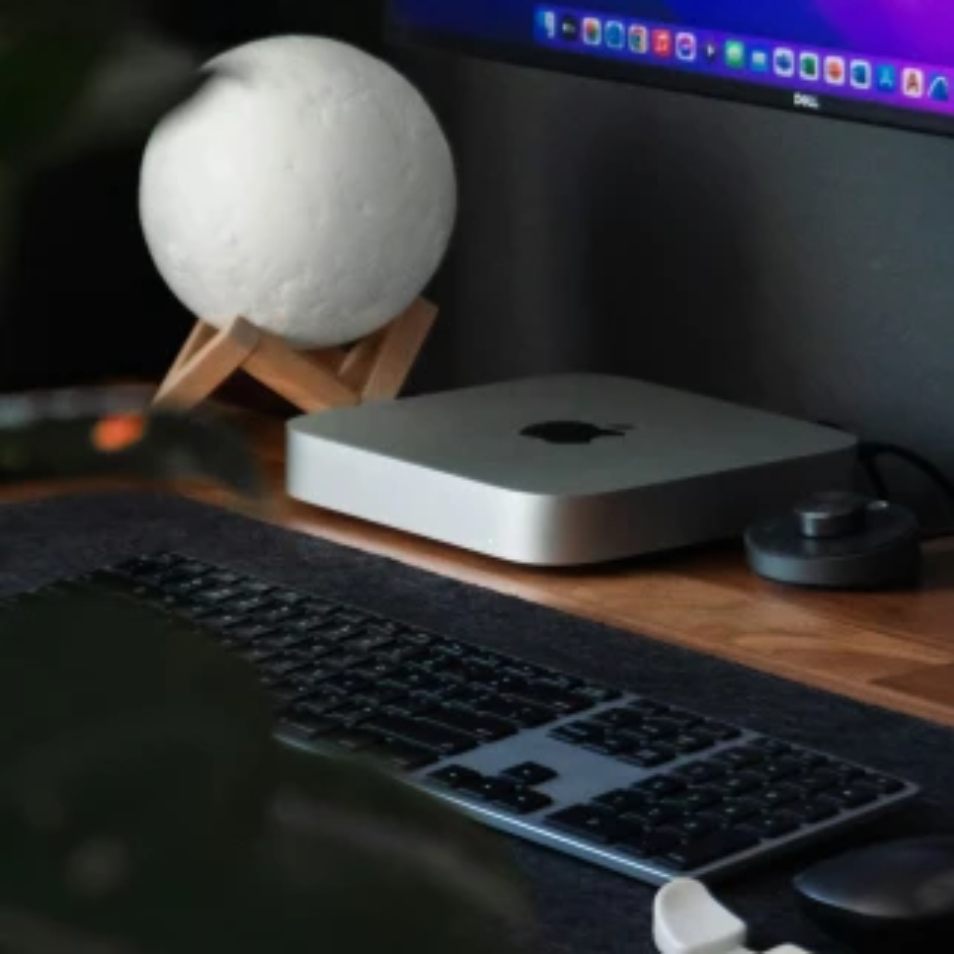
Of the black keyboard at <519, 733> and the white spherical lamp at <300, 194>, which lies nearer to the camera?
(A) the black keyboard
(B) the white spherical lamp
Answer: A
How far from the camera would you say pixel <674, 937> is?
(A) 3.30 m
(B) 1.96 m
(C) 1.16 m
(D) 0.69 m
Answer: B
How far back from the lens is the wooden tripod stand at <297, 362>?
(A) 2.73 m
(B) 8.95 m
(C) 6.03 m
(D) 4.06 m
Answer: A
Who is nearer to the camera, pixel <72, 451> or the computer mouse at <940, 893>?
(A) pixel <72, 451>
(B) the computer mouse at <940, 893>
Answer: A
What distance separates pixel <943, 268> from the camera?
(A) 2.70 m
(B) 1.59 m
(C) 4.60 m
(D) 7.81 m
Answer: A
Distance between the white spherical lamp at <300, 194> and the wooden tripod stand at <297, 362> please
(A) 0.19 m
(B) 0.12 m
(C) 0.50 m
(D) 0.31 m
Answer: B
Depth reading at pixel <345, 682>?
(A) 4.14 m
(B) 2.24 m
Answer: B
